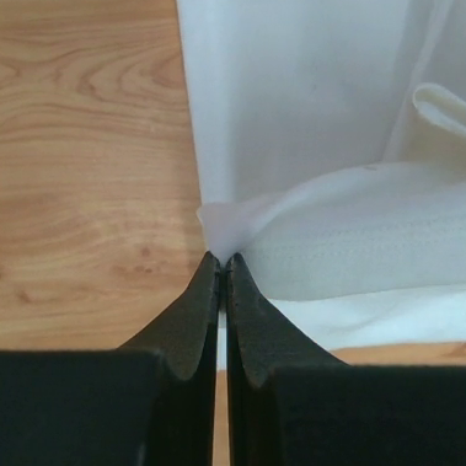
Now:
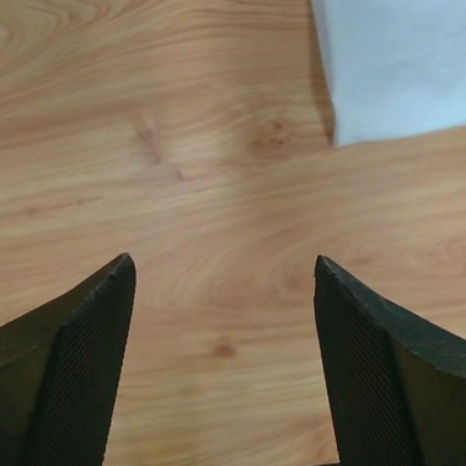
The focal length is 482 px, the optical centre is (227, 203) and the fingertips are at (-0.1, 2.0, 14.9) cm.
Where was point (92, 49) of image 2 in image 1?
out of view
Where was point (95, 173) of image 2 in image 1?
out of view
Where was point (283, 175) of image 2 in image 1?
[152, 307]
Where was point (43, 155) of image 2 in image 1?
out of view
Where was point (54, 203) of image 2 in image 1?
out of view
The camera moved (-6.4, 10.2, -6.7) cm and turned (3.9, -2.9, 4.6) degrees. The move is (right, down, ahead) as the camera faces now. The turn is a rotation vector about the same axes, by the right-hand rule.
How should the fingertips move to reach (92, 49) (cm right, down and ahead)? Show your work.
Match in image 1: out of view, so can't triangulate
Depth ≈ 32.8 cm
Right of the camera = (x - centre x) * depth / focal length = (92 - 227) * 32.8 / 482 = -9.2 cm
Down from the camera = (y - centre y) * depth / focal length = (49 - 203) * 32.8 / 482 = -10.5 cm
Offset = (right, down, depth) - fingertips = (-9.2, -10.5, 32.8) - (-0.1, 2.0, 14.9) = (-9.1, -12.5, 17.9) cm
Would closing now pinch that exact spot? no
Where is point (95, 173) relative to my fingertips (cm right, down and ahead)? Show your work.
Match in image 1: out of view, so can't triangulate
Depth ≈ 34.7 cm
Right of the camera = (x - centre x) * depth / focal length = (95 - 227) * 34.7 / 482 = -9.5 cm
Down from the camera = (y - centre y) * depth / focal length = (173 - 203) * 34.7 / 482 = -2.2 cm
Offset = (right, down, depth) - fingertips = (-9.5, -2.2, 34.7) - (-0.1, 2.0, 14.9) = (-9.4, -4.2, 19.8) cm
Would closing now pinch that exact spot? no
